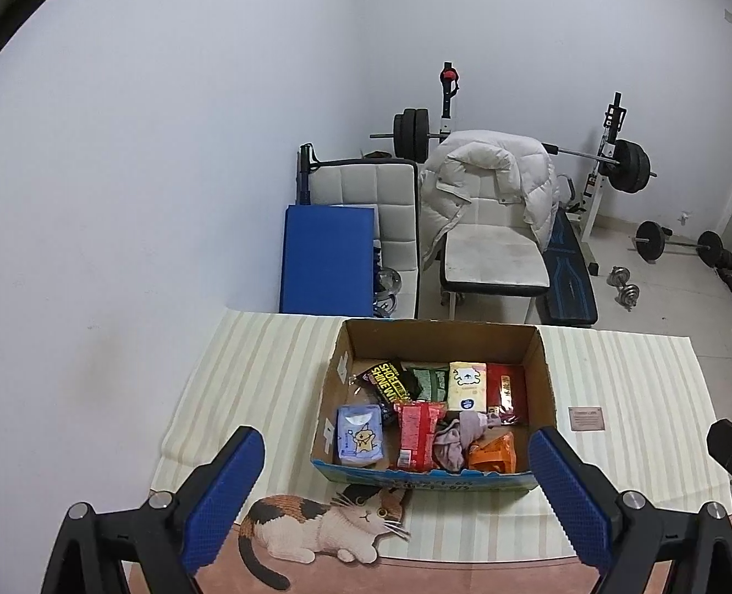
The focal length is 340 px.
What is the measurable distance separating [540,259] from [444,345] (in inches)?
35.20

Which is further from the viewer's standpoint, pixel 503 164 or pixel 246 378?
pixel 503 164

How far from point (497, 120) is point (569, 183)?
62.8 cm

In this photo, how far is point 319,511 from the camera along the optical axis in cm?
43.2

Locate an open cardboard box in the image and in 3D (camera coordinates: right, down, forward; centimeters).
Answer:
[539, 376], at (27.0, 12.1, 46.5)

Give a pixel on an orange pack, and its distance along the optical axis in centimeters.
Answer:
(493, 453), 41.1 centimeters

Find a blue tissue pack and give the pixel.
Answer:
(357, 435)

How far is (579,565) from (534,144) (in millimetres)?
1393

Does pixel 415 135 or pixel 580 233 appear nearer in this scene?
pixel 415 135

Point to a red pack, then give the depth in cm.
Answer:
(418, 435), 45.7 cm

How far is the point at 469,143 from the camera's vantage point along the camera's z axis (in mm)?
1189

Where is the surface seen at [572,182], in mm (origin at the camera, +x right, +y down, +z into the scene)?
(1357, -813, 1859)

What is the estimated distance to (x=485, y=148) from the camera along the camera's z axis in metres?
1.18

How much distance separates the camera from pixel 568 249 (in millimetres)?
1603

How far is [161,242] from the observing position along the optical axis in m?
0.53

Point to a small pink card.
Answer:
(587, 417)

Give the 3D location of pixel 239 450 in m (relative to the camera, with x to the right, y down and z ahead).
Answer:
(-0.042, 0.049, 0.096)

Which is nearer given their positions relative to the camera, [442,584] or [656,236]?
[442,584]

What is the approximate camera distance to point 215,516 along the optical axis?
2.91 inches

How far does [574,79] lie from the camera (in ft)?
4.61

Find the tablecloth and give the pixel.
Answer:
[260, 364]

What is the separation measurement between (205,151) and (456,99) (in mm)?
1636

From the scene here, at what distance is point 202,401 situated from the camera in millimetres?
592
